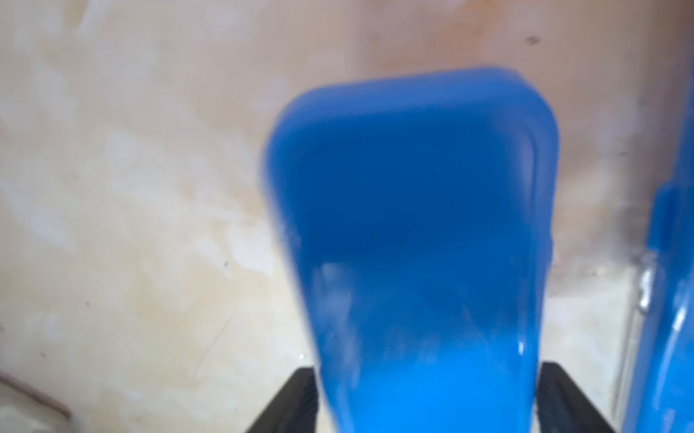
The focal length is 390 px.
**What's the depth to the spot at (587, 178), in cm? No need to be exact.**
9

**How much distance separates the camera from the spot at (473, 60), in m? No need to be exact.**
0.08

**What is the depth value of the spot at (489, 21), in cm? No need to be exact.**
8

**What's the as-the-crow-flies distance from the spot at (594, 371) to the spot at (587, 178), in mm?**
61

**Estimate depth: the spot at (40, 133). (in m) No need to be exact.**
0.12

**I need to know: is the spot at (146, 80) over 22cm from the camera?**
No

